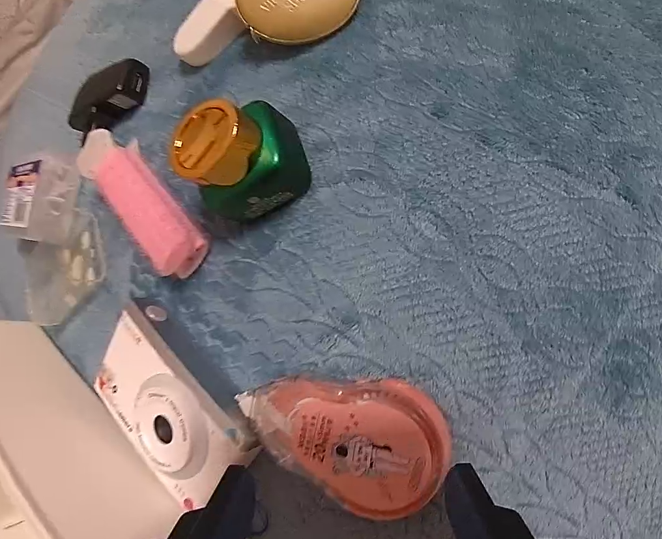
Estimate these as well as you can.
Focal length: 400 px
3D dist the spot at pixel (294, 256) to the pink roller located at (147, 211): 7.9 cm
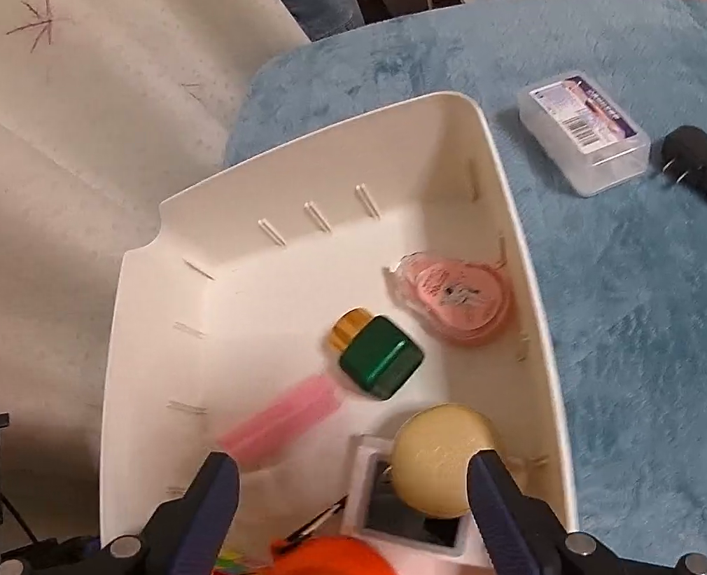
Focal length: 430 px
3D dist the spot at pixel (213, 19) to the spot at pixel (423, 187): 38.0 cm
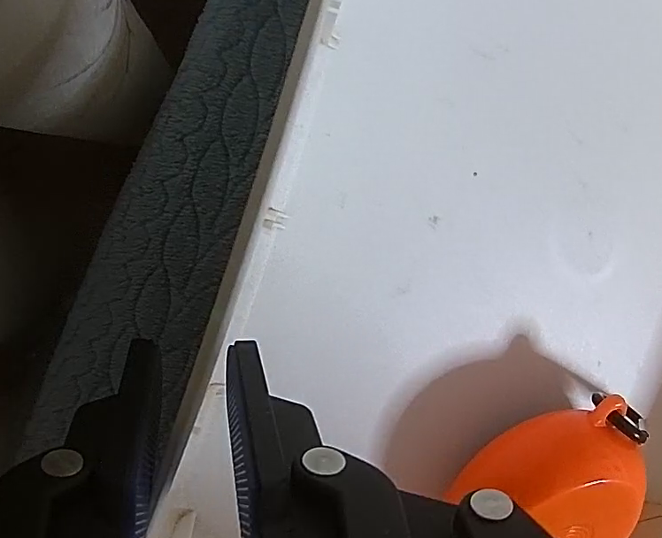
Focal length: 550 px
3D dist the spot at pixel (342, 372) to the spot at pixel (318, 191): 5.5 cm
